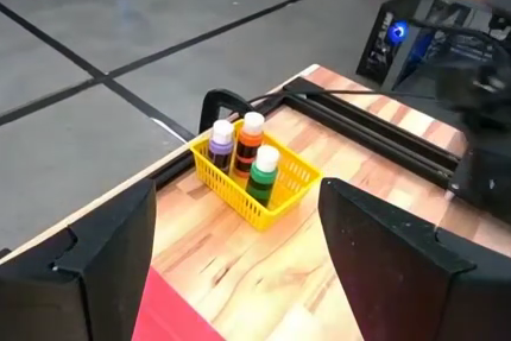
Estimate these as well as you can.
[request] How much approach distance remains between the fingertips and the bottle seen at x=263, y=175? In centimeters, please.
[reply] About 33 centimeters
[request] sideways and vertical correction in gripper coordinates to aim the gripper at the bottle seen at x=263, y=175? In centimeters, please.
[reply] Right: 6 centimeters, then down: 16 centimeters
